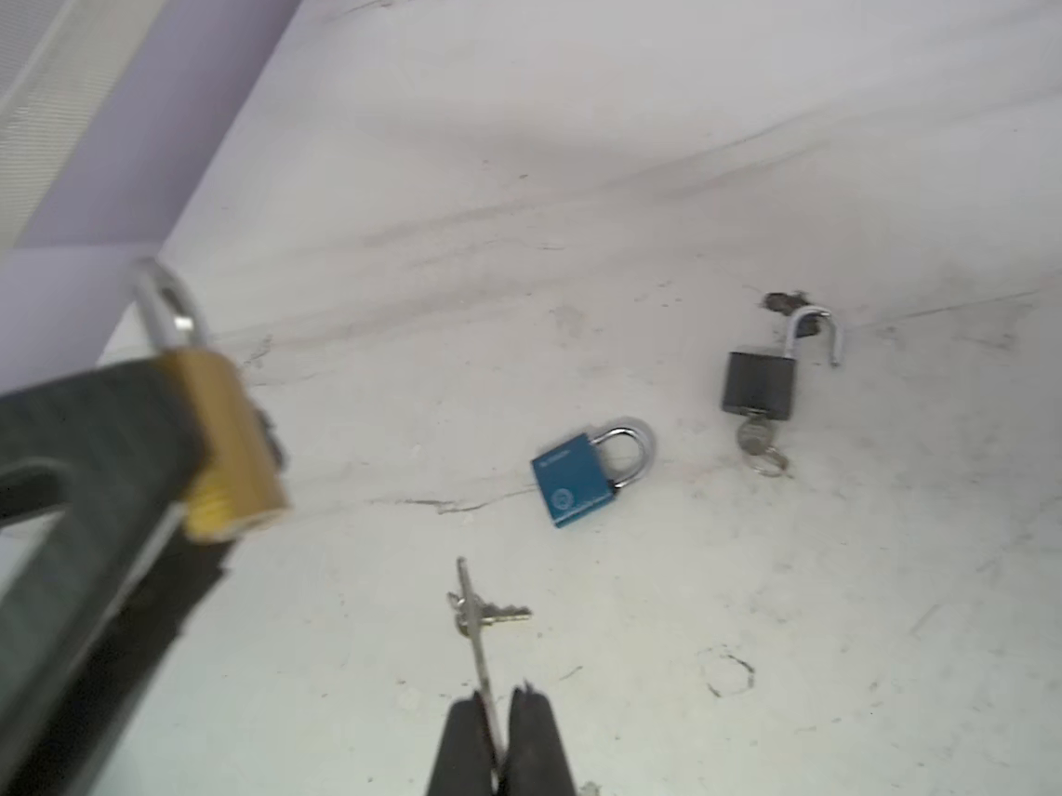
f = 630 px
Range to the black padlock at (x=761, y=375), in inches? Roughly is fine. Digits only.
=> 12
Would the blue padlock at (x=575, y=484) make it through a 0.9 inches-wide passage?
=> nope
